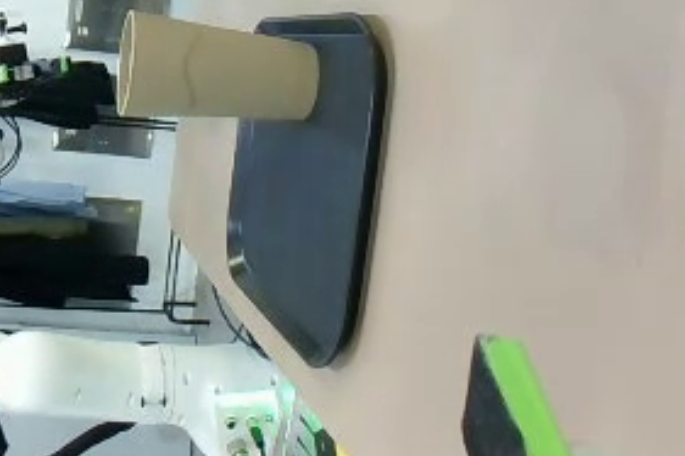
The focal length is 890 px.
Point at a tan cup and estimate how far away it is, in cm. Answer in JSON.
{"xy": [184, 69], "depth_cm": 68.9}
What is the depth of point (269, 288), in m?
0.787
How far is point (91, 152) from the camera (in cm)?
440.5
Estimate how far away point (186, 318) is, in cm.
451.2
